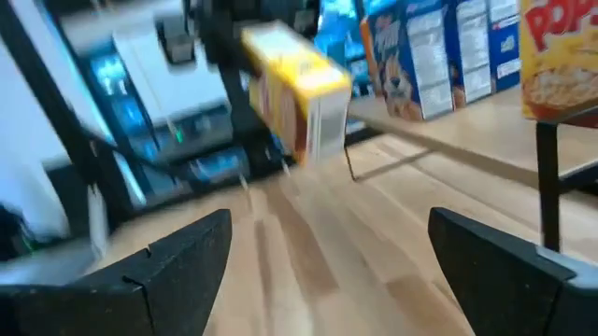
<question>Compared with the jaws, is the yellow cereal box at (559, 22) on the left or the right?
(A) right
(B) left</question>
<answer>(A) right</answer>
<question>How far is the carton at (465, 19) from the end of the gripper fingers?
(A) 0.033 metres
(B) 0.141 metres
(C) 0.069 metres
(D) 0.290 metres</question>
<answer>(D) 0.290 metres</answer>
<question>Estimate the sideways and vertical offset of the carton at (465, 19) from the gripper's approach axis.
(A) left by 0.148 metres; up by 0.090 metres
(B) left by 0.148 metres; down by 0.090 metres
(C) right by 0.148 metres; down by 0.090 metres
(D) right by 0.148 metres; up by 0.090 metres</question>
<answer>(D) right by 0.148 metres; up by 0.090 metres</answer>
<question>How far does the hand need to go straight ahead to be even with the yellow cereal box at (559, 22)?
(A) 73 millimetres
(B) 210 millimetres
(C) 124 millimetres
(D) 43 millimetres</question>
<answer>(C) 124 millimetres</answer>
